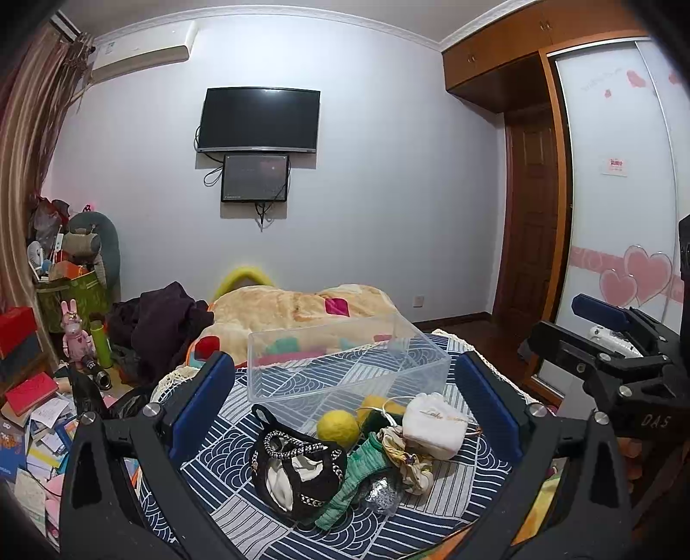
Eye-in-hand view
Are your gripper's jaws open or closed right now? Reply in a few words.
They are open
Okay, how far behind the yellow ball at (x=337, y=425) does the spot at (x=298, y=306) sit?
Roughly 621 mm
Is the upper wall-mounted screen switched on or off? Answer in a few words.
Switched off
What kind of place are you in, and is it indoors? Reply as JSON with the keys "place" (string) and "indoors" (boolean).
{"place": "cluttered room in a home", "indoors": true}
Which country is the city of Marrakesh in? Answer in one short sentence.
Marrakesh is in Morocco.
